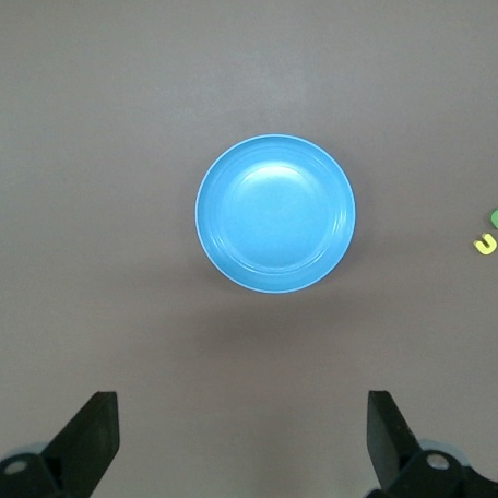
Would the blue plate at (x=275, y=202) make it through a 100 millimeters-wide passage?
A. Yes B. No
B

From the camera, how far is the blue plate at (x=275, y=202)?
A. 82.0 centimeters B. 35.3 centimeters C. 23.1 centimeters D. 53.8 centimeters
D

